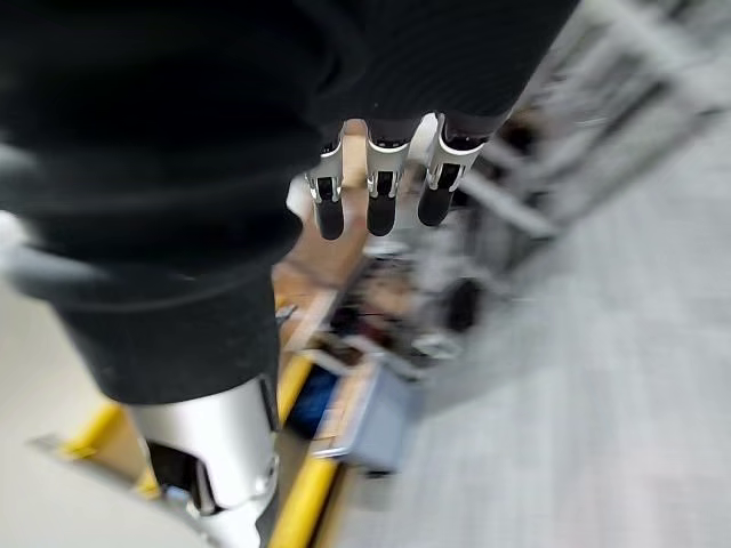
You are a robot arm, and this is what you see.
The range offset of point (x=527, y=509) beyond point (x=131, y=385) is 0.76 m.
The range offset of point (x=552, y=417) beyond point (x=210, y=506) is 0.78 m.
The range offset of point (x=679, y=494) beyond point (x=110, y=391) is 0.50 m.
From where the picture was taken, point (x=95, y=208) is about 0.04 m away.
